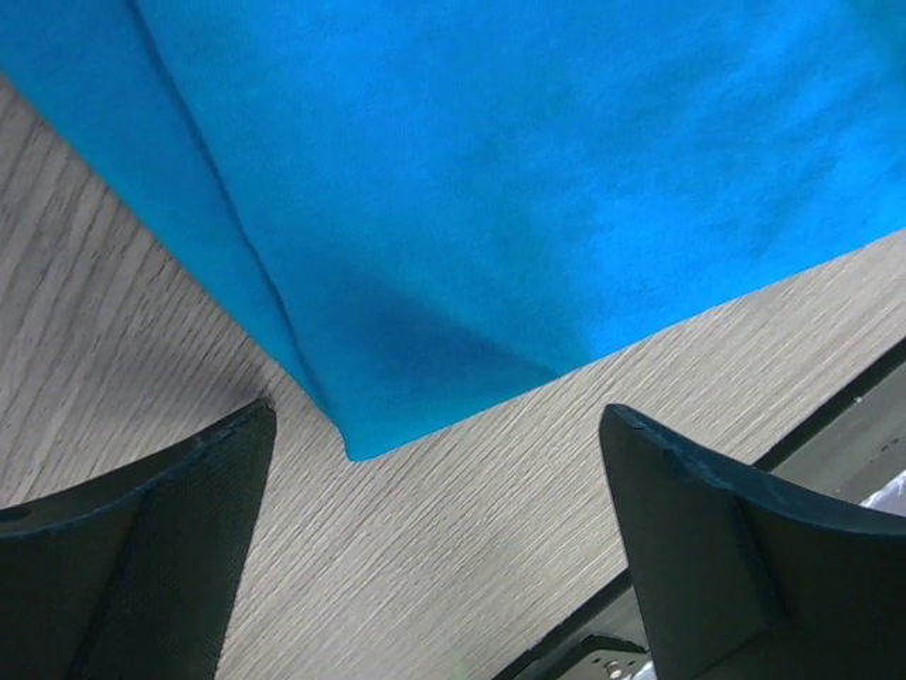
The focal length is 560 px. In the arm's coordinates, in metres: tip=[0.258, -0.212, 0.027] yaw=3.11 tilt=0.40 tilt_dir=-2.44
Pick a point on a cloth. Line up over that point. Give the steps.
Cloth: pixel (445, 201)
Spot straight below the gripper: (441, 411)
Offset right in the picture ≈ 0.001 m
Offset up in the picture ≈ 0.057 m
Picture right, in the arm's axes = (cos(yaw), sin(yaw)) = (cos(3.11), sin(3.11)) = (-1.000, 0.032)
Picture up, in the arm's axes = (-sin(yaw), cos(yaw)) = (-0.032, -1.000)
Move = offset right · picture right + offset up · picture up = 0.001 · (-1.000, 0.032) + 0.057 · (-0.032, -1.000) = (-0.003, -0.057) m
Target = tip + move = (0.258, -0.212) + (-0.003, -0.057) = (0.255, -0.269) m
Distance to move = √((-0.003)² + (-0.057)²) = 0.057 m
Lined up before moving (within 0.02 m)? 0.057 ≥ 0.02, so no
